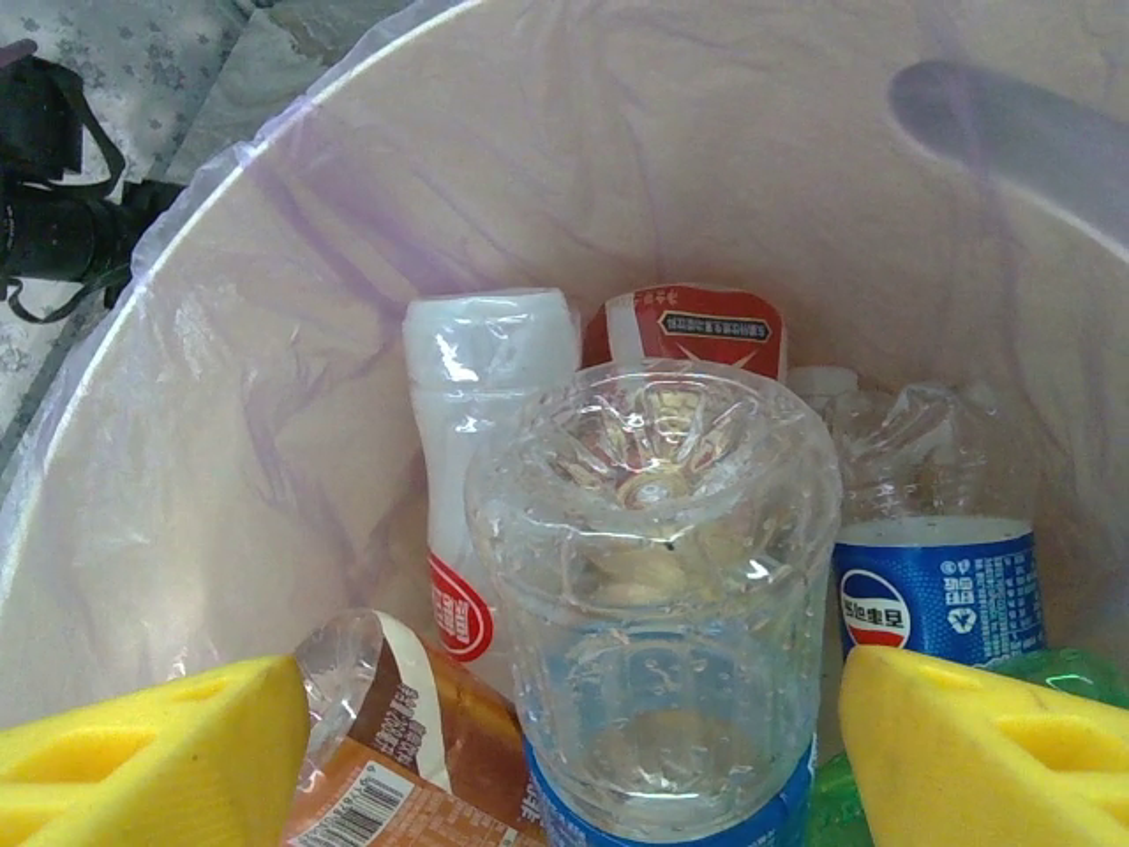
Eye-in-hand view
In the frame, is the red printed label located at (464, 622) to the right or to the left of the bin located at (888, 166)?
Options: left | right
=> left
Would a person carrying the white bottle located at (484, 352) over to the bin located at (888, 166) have to move it toward the right or the left side of the photo?
Options: left | right
=> right
Assuming the white bottle stays put, should the red printed label be carried down or up in the picture to reach it?
Options: up | down
=> up
Toward the red printed label, does the bin located at (888, 166) need to move up or down in the image?
Options: down | up
=> down
